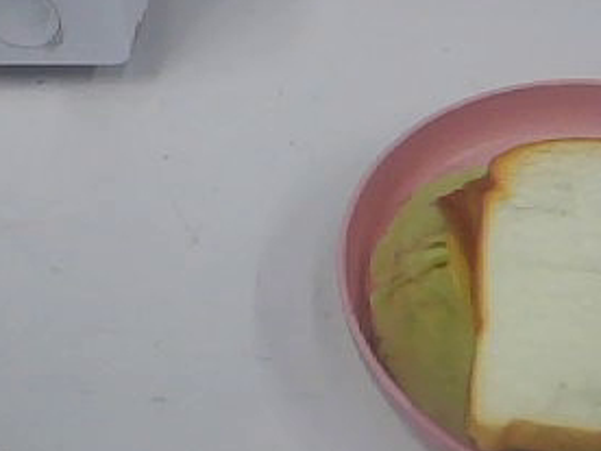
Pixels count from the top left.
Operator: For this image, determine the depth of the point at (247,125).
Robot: 20.4 inches
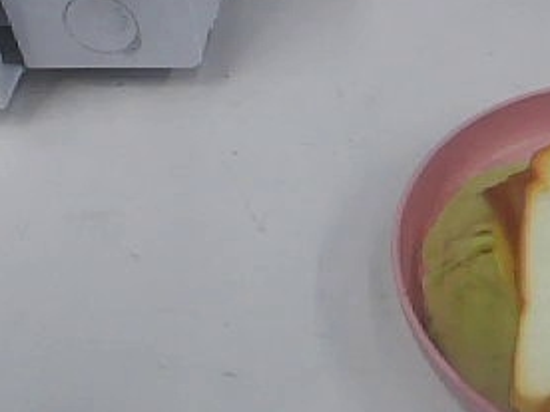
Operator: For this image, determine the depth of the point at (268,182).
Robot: 19.4 inches
